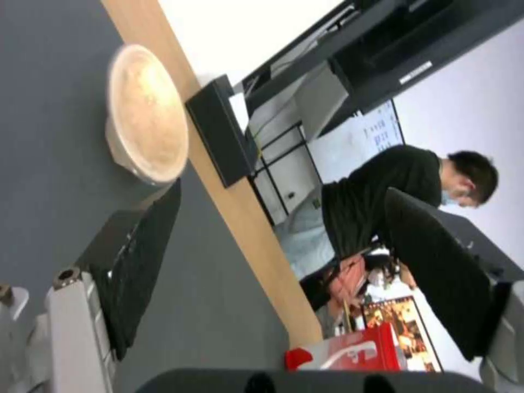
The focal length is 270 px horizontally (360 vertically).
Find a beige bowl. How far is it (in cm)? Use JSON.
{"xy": [146, 126], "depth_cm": 45.6}
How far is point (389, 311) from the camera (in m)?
1.917
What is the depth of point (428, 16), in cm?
81.1
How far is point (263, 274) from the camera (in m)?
0.778
